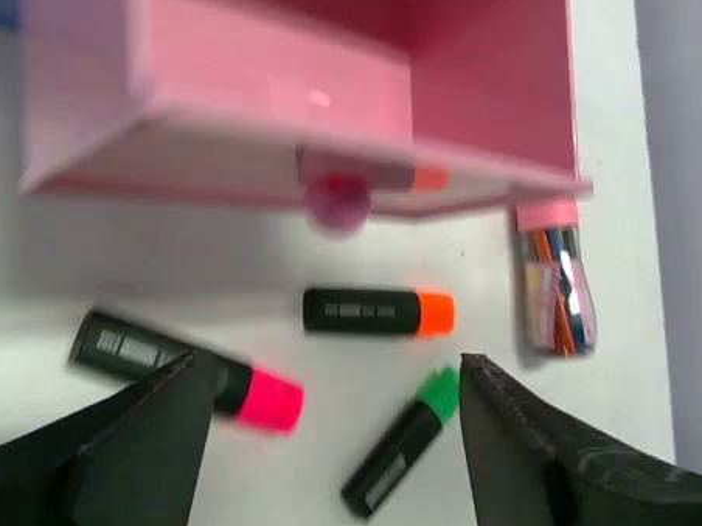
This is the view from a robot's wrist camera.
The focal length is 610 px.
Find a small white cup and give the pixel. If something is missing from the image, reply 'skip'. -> skip
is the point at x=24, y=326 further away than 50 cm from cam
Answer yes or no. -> no
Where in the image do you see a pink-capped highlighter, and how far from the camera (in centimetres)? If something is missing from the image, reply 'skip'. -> x=131, y=346, 23.6 cm
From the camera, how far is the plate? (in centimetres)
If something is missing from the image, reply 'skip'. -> skip
